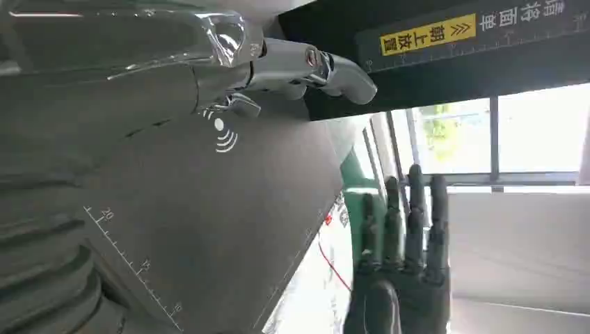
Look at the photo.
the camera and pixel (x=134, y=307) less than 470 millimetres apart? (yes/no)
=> yes
